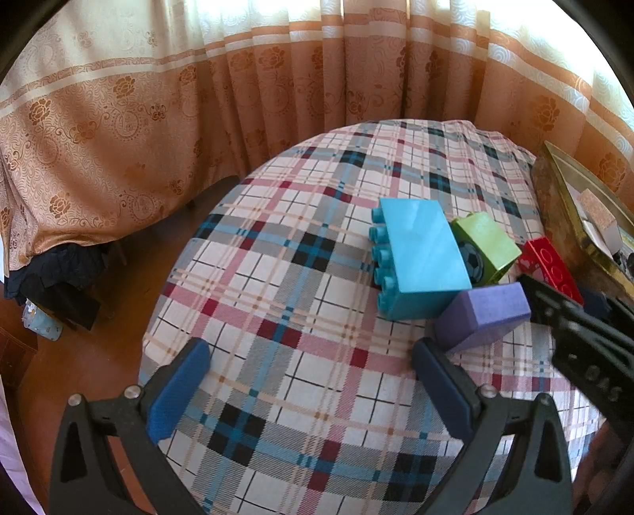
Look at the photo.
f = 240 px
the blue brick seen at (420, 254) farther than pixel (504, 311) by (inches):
1
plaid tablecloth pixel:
(300, 246)
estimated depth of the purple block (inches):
3
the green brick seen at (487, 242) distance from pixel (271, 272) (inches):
5
